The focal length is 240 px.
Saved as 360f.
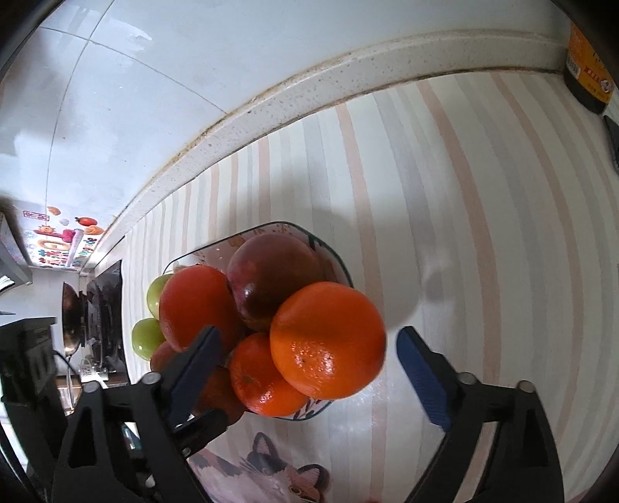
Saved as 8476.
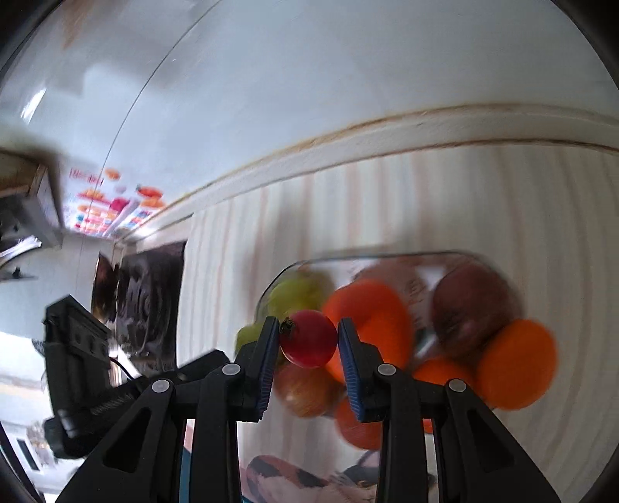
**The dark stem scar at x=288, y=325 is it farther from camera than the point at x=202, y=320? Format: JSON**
{"answer": false}

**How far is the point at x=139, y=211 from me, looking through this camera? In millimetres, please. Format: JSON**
{"answer_mm": 496}

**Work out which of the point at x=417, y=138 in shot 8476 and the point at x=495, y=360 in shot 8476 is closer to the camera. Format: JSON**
{"answer": "point at x=495, y=360 in shot 8476"}

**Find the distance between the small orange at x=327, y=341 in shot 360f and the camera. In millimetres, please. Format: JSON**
{"answer_mm": 98}

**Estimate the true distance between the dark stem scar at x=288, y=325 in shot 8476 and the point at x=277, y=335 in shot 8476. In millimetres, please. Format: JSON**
{"answer_mm": 9}

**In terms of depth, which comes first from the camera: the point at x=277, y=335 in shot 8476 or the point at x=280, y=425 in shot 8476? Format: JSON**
{"answer": "point at x=277, y=335 in shot 8476"}

